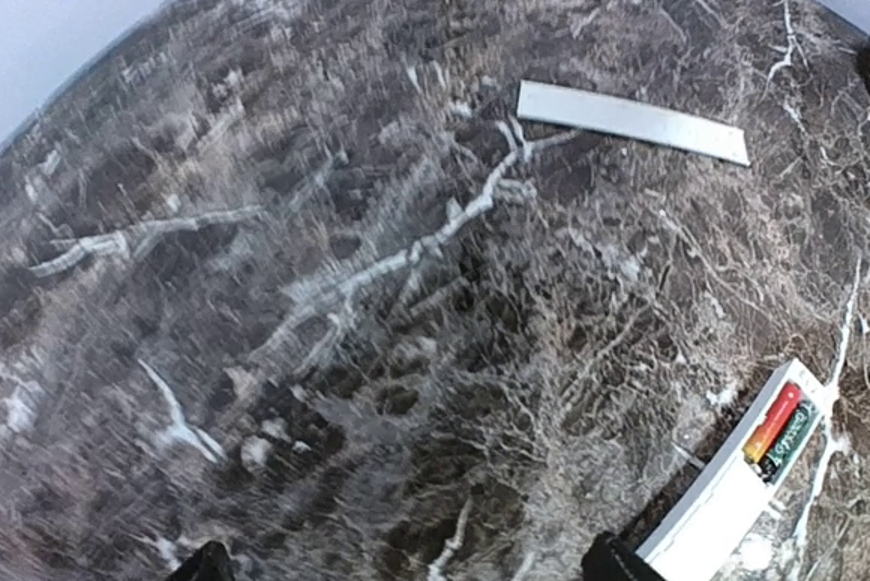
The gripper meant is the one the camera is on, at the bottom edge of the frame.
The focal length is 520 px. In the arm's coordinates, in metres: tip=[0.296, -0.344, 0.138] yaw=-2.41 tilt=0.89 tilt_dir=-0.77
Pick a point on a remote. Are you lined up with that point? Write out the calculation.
Remote: pixel (711, 517)
Going straight down, the gripper lands at: (434, 551)
Error right in the picture ≈ 0.115 m
Error up in the picture ≈ 0.002 m
Picture right, in the arm's axes = (cos(yaw), sin(yaw)) = (cos(-2.41), sin(-2.41)) = (-0.744, -0.668)
Picture up, in the arm's axes = (-sin(yaw), cos(yaw)) = (0.668, -0.744)
Move = error right × picture right + error up × picture up = 0.115 × (-0.744, -0.668) + 0.002 × (0.668, -0.744) = (-0.084, -0.078) m
New position = tip + move = (0.296, -0.344) + (-0.084, -0.078) = (0.212, -0.422) m
Length of the move = √((-0.084)² + (-0.078)²) = 0.115 m
Lined up (within 0.02 m)? 0.115 ≥ 0.02, so no
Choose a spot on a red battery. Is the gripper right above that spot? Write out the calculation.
Red battery: pixel (774, 419)
Going straight down, the gripper lands at: (434, 551)
Error right in the picture ≈ 0.155 m
Error up in the picture ≈ 0.038 m
Picture right, in the arm's axes = (cos(yaw), sin(yaw)) = (cos(-2.41), sin(-2.41)) = (-0.744, -0.668)
Picture up, in the arm's axes = (-sin(yaw), cos(yaw)) = (0.668, -0.744)
Move = error right × picture right + error up × picture up = 0.155 × (-0.744, -0.668) + 0.038 × (0.668, -0.744) = (-0.090, -0.132) m
New position = tip + move = (0.296, -0.344) + (-0.090, -0.132) = (0.206, -0.476) m
Length of the move = √((-0.090)² + (-0.132)²) = 0.160 m
Lined up (within 0.02 m)? 0.160 ≥ 0.02, so no
